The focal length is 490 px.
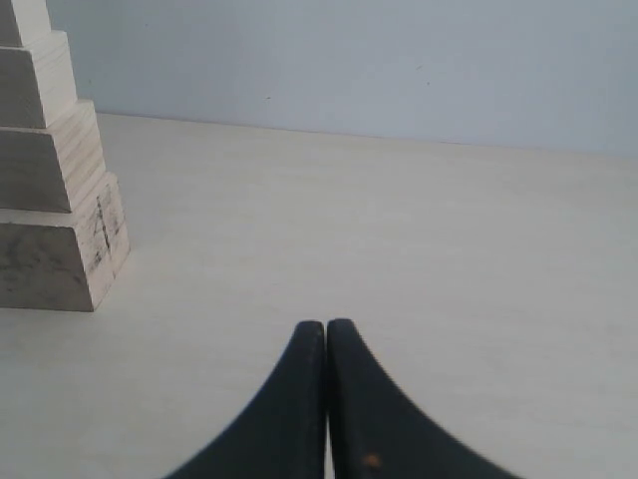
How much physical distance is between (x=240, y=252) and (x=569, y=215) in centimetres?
35.4

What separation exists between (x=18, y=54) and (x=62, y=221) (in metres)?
0.110

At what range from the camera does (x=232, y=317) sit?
37.6 centimetres

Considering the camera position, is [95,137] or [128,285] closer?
[95,137]

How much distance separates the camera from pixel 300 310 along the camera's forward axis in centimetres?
38.6

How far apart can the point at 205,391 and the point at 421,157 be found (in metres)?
0.420

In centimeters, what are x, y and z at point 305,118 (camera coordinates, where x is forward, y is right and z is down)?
(67.3, -1.7, -13.9)

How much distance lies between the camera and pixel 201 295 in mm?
395

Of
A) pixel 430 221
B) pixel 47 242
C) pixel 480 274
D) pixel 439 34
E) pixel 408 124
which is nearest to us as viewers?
pixel 47 242

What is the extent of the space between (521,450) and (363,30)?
48.3cm

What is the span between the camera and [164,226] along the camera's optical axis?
0.472 m

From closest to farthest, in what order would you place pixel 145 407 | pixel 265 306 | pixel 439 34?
pixel 145 407 < pixel 265 306 < pixel 439 34

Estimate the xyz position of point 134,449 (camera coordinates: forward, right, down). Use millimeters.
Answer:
(286, -106, 132)

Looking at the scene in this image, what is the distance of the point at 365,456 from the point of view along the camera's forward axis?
65mm

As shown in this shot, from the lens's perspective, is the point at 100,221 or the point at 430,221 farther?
the point at 430,221

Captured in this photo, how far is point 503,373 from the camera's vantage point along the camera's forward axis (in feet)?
1.142

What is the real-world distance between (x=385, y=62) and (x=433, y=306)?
1.147ft

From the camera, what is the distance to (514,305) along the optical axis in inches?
16.03

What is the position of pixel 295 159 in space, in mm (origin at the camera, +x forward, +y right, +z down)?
(607, -27, -75)

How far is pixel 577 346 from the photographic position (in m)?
0.374

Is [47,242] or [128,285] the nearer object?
[47,242]

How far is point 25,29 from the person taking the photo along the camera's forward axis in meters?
0.286

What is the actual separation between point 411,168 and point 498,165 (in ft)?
0.384
